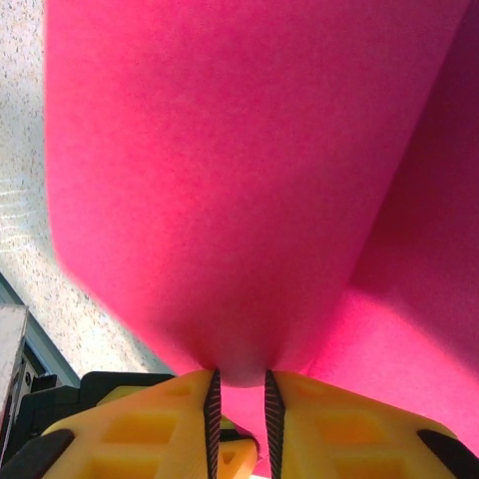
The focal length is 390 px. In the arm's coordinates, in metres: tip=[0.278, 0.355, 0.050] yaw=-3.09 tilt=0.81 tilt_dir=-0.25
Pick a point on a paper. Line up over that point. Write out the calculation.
Paper: at (245, 180)
Going straight down, the gripper lands at: (272, 370)
Gap right in the picture ≈ -0.002 m
Gap up in the picture ≈ 0.049 m
Picture right, in the arm's axes = (cos(yaw), sin(yaw)) = (cos(-3.09), sin(-3.09)) = (-0.999, -0.052)
Picture up, in the arm's axes = (-sin(yaw), cos(yaw)) = (0.052, -0.999)
Move = gap right * picture right + gap up * picture up = -0.002 * (-0.999, -0.052) + 0.049 * (0.052, -0.999) = (0.005, -0.049) m
New position = tip + move = (0.278, 0.355) + (0.005, -0.049) = (0.283, 0.306) m
Length of the move = sqrt(0.005^2 + (-0.049)^2) = 0.049 m
Lined up before the move (within 0.02 m)? 0.049 >= 0.02, so no
